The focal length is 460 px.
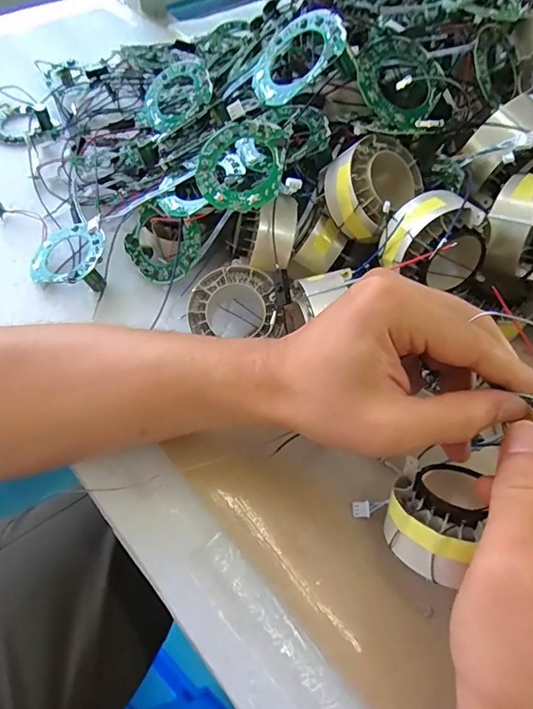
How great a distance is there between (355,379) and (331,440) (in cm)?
3.4

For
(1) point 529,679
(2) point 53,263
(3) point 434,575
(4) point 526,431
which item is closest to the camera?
(1) point 529,679

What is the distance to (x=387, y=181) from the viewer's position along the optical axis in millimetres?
321

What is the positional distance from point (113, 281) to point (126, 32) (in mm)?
460

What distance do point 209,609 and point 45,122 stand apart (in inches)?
19.20

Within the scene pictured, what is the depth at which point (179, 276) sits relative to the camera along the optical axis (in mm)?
366

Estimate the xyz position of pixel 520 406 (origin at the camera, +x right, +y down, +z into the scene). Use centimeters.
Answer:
(11.5, 2.4, 21.2)

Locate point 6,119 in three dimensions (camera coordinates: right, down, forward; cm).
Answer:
(-27.6, -25.0, 49.2)

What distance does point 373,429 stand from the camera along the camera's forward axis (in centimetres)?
19.7

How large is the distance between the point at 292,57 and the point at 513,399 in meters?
0.277

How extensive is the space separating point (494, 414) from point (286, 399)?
3.68 inches

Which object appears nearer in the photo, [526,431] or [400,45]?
[526,431]

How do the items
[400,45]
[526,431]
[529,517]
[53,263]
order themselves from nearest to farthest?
1. [529,517]
2. [526,431]
3. [400,45]
4. [53,263]

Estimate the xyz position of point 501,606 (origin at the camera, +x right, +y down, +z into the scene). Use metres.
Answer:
(0.085, 0.091, 0.168)

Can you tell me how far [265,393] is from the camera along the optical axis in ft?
0.755

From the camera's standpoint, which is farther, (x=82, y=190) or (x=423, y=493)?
(x=82, y=190)

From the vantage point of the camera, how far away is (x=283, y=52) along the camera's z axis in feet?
1.060

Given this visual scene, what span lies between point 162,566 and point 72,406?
108 mm

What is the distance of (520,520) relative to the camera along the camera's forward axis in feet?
0.589

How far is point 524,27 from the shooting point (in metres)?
0.353

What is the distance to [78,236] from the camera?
1.267 feet

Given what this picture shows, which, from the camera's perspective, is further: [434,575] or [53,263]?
[53,263]

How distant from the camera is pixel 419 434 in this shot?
19.7 cm
